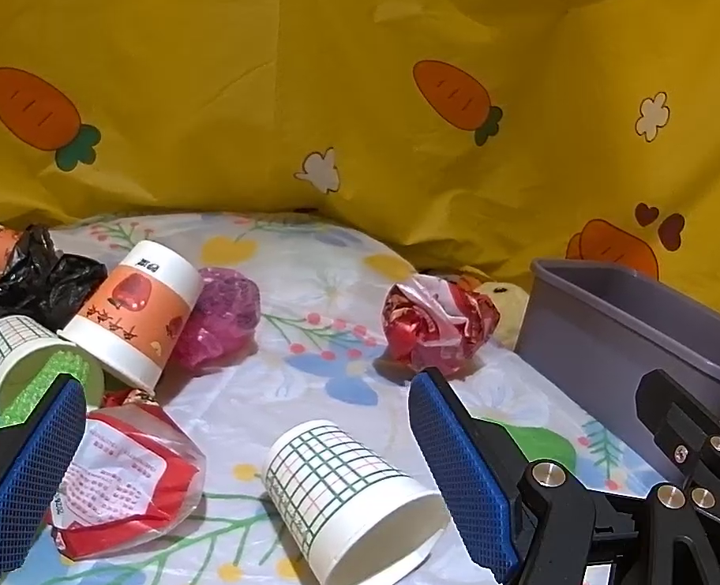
[request] Distance of the surface at x=499, y=384 from the lens?
1: 69.6 cm
2: 38.1 cm
[reply] 2
[request] the depth at the checked paper cup located at x=349, y=510?
1: 80.2 cm
2: 18.1 cm
3: 38.1 cm
[reply] 2
[request] How far apart, point to point, are the surface at x=606, y=26 and the checked paper cup located at x=349, y=510?
1: 72.3 cm
2: 113.1 cm
[reply] 1
[request] Please compute the straight-line distance between the surface at x=360, y=32 and the surface at x=188, y=323.
1: 82.8 cm
2: 13.4 cm
3: 24.6 cm
4: 45.1 cm
[reply] 4
